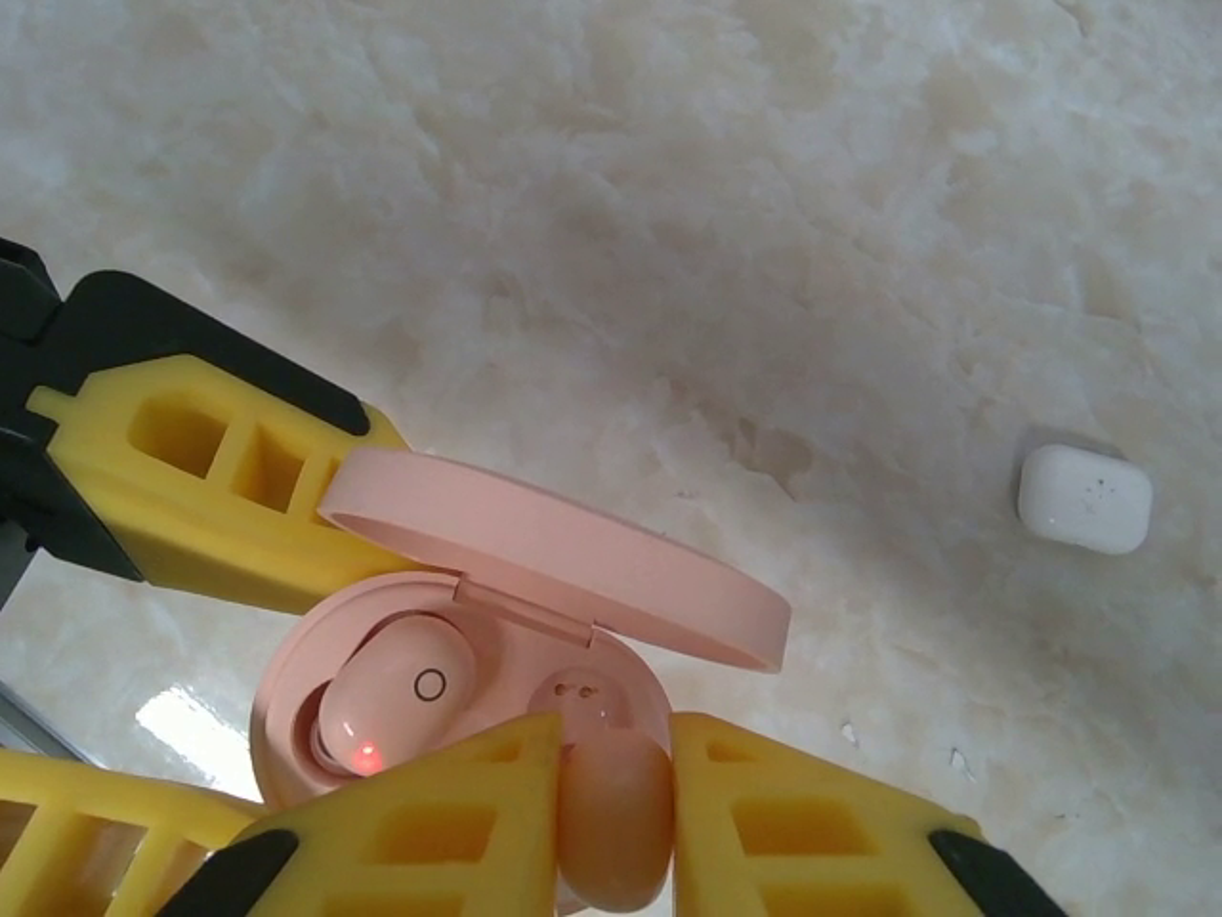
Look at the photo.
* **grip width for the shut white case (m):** 0.059
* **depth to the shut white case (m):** 0.339
